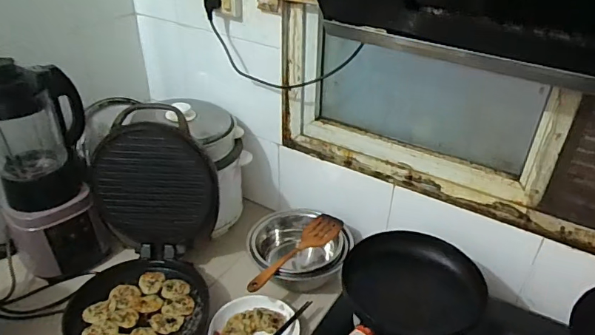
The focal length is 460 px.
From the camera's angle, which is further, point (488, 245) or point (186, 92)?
point (186, 92)

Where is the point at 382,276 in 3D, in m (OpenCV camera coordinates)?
(0.169, 0.215, 0.878)

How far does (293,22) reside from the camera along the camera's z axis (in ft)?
3.518

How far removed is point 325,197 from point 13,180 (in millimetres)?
748

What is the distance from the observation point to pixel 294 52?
110.8 centimetres

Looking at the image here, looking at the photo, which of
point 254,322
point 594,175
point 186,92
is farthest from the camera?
point 186,92

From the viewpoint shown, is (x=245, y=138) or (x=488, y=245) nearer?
(x=488, y=245)

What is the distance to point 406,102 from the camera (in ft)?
3.388

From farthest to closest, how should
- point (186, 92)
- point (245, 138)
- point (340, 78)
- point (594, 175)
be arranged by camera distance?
point (186, 92) → point (245, 138) → point (340, 78) → point (594, 175)

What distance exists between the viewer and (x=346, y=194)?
122.3 cm

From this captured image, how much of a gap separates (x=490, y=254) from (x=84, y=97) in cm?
118.9

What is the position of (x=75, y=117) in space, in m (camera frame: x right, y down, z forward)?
(-0.518, -0.113, 1.099)

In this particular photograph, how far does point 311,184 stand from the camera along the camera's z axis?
1.269 metres

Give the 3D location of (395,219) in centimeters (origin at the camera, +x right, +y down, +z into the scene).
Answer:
(25.2, 13.4, 114.9)

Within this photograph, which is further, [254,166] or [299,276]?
[254,166]

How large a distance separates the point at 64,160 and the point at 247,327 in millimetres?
609

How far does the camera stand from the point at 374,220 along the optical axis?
1.193 m

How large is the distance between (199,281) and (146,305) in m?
0.125

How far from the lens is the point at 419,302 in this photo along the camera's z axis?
86.7cm

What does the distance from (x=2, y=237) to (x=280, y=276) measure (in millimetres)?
716

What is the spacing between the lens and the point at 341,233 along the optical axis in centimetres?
111.1

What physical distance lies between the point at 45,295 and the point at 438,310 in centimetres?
90.5

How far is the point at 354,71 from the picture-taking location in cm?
106.3
